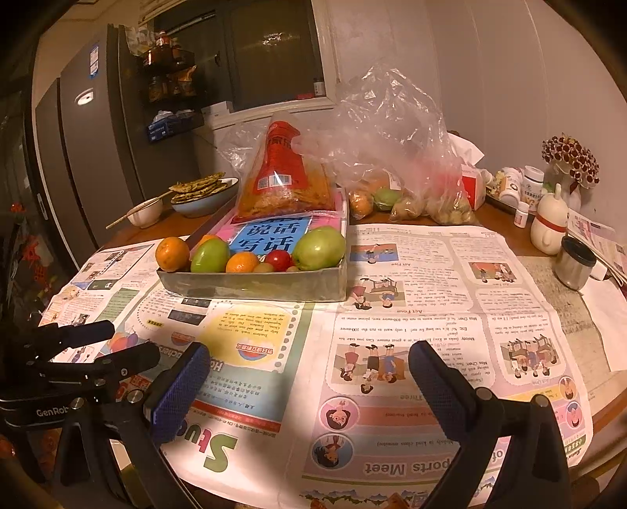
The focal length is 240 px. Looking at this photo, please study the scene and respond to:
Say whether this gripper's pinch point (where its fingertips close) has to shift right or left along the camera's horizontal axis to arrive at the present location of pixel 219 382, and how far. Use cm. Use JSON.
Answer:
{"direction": "left", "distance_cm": 7.7}

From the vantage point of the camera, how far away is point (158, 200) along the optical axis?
0.525 metres

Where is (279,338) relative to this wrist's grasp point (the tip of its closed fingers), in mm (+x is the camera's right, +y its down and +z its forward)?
(-29, 21, 79)

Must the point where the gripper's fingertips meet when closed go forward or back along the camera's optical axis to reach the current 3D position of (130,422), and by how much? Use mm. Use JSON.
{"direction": "back", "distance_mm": 81}

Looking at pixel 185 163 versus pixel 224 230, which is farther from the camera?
pixel 185 163

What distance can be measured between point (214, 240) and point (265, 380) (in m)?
0.165

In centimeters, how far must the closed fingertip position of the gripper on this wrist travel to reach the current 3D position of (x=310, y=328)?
8.5

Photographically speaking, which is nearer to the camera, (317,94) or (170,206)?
(170,206)

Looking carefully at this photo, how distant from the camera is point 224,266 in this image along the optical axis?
10.02 inches

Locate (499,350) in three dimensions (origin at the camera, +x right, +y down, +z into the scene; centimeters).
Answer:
(16.5, 6.7, 15.5)

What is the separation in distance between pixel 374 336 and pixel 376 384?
0.047 metres

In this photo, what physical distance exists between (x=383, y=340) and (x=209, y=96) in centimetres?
166.1

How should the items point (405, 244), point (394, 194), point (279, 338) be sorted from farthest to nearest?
point (394, 194) > point (405, 244) > point (279, 338)

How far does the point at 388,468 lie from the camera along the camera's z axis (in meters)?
0.107

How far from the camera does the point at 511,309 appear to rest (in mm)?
183

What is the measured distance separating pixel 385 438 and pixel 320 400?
0.055 meters

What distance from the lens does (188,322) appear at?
0.235m

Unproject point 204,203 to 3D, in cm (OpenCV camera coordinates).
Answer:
(-23.6, -15.7, 48.1)

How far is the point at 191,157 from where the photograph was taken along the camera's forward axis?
121.1cm

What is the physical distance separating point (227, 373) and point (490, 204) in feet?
1.877

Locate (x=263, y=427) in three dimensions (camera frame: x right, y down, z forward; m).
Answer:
(-0.033, 0.107, 0.140)

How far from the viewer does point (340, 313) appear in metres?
0.222

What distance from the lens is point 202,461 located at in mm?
116

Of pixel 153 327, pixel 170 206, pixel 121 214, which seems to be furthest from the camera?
pixel 121 214

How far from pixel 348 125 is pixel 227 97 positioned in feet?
4.301

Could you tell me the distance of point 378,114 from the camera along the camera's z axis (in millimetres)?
310
